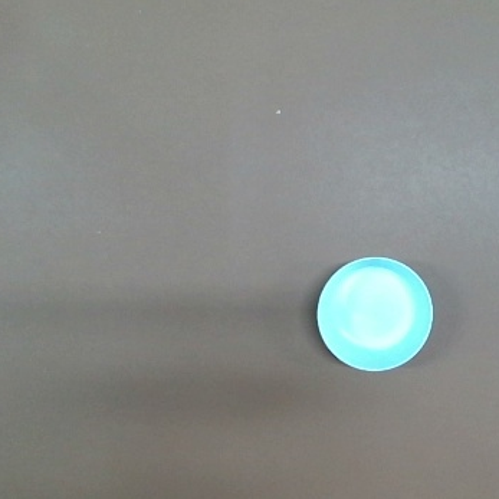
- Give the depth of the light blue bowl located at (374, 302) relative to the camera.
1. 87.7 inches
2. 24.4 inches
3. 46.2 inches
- 2
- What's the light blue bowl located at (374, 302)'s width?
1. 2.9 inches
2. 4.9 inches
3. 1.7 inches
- 2
